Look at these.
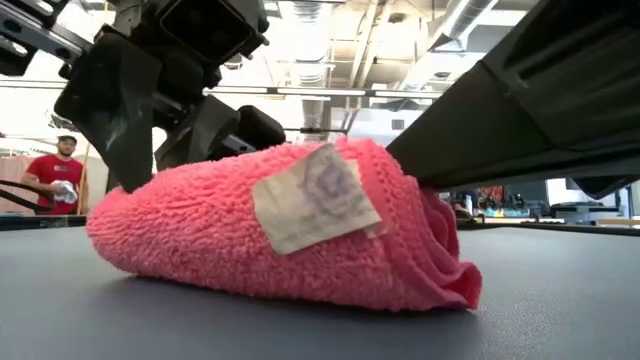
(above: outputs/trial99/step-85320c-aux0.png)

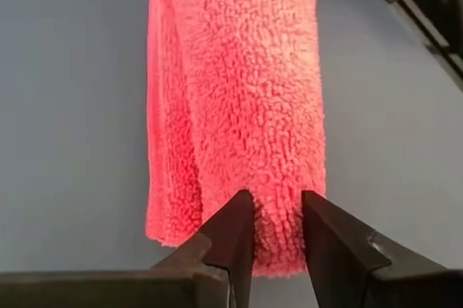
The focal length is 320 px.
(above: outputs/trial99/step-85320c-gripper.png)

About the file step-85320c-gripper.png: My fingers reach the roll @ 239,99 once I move 1.2 cm to the left, 3.5 cm up and 0.9 cm forward.
